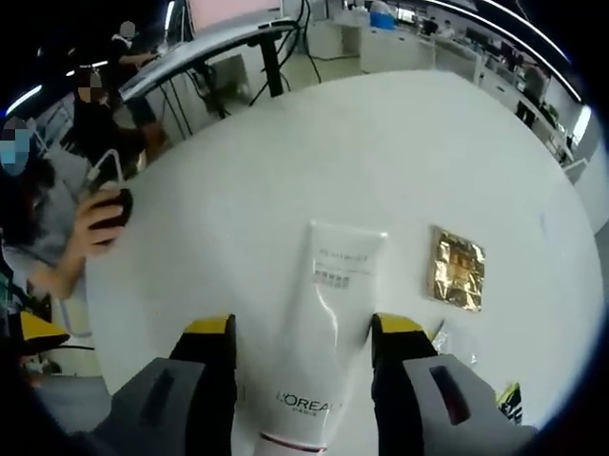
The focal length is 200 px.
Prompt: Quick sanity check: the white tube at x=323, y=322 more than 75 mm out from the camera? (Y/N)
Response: Y.

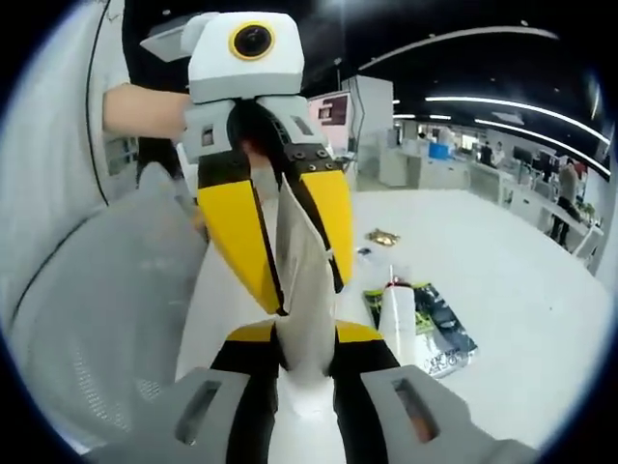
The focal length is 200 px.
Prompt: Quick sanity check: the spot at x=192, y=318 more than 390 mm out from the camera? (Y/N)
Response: N.

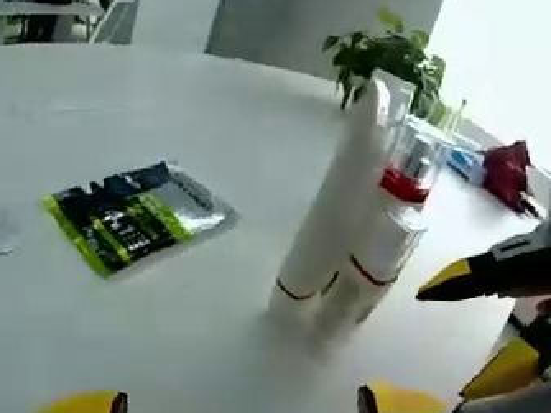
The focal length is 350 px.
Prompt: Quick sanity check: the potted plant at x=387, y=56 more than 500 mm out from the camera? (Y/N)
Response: Y.

